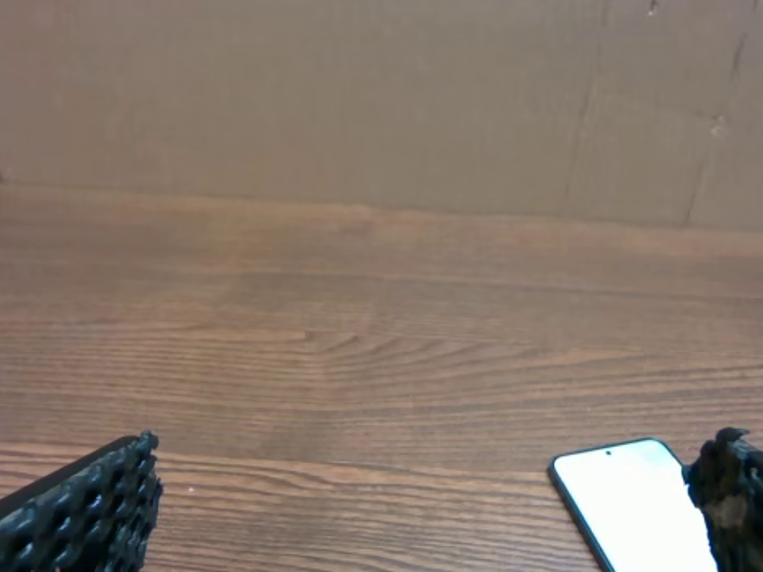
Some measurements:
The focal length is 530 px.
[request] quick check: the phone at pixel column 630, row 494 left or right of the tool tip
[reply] right
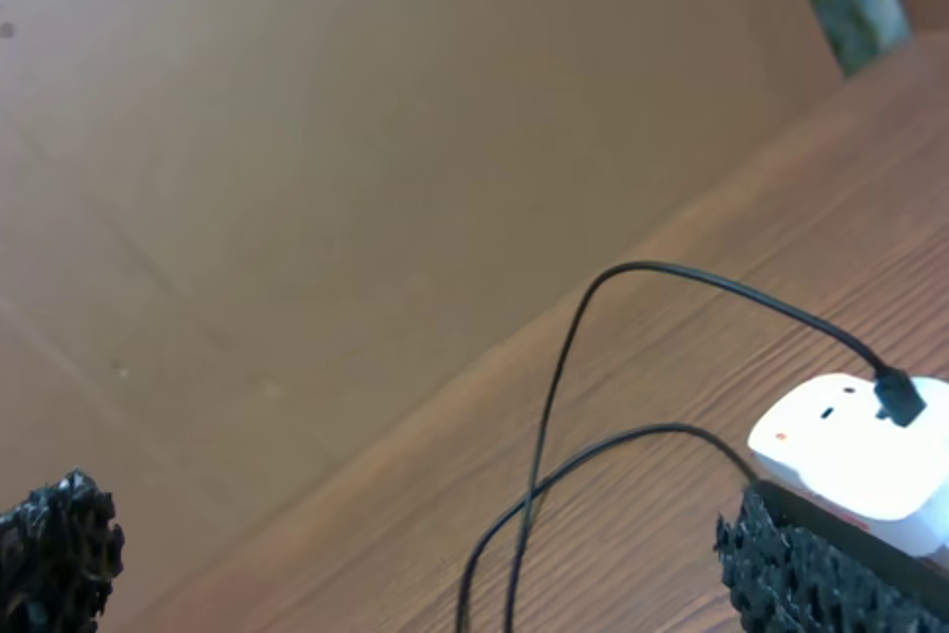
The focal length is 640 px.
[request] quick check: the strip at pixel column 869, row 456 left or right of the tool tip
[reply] right
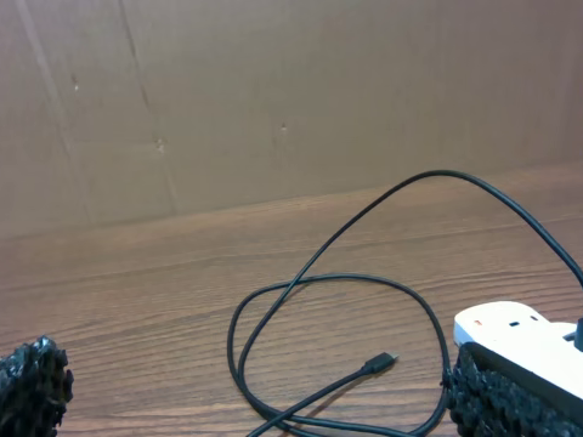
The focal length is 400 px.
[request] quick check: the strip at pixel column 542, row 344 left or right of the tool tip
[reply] right
